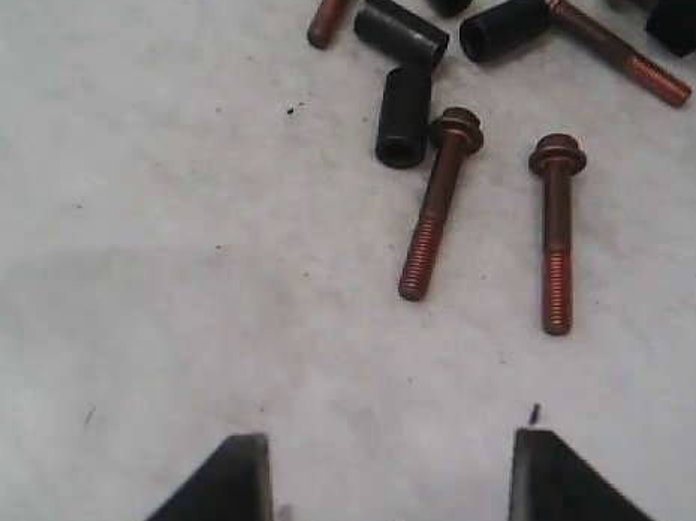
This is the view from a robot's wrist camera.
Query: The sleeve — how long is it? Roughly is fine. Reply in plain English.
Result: Around 4 centimetres long.
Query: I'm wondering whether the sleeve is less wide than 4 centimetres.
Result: yes
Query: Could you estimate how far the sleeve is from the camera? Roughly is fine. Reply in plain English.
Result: Roughly 26 centimetres from the viewpoint.
